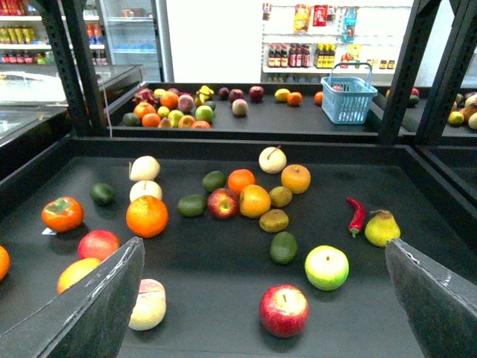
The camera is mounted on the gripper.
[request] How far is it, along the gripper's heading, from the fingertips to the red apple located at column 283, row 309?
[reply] 9.5 inches
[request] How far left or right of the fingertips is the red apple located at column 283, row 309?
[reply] 2.6 inches right
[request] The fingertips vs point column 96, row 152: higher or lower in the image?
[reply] lower
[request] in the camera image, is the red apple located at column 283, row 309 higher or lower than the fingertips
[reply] lower
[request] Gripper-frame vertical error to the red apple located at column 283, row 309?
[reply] 14.0 inches down
